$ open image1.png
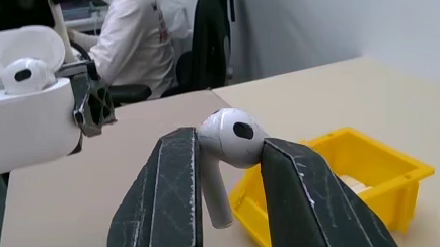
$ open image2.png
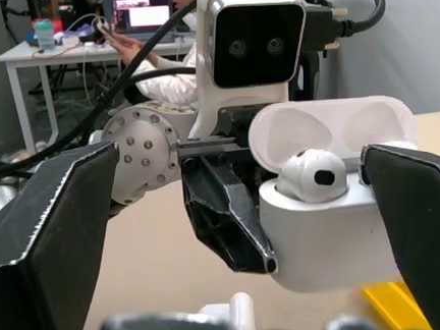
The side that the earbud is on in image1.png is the left.
